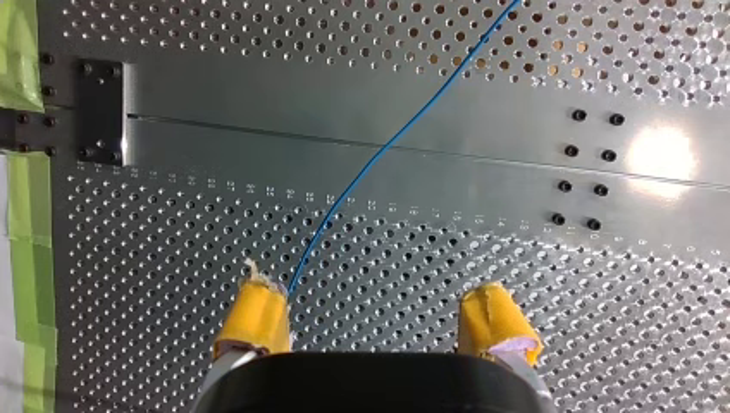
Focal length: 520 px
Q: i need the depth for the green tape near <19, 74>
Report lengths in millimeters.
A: 509
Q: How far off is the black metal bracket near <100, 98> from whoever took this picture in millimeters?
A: 501
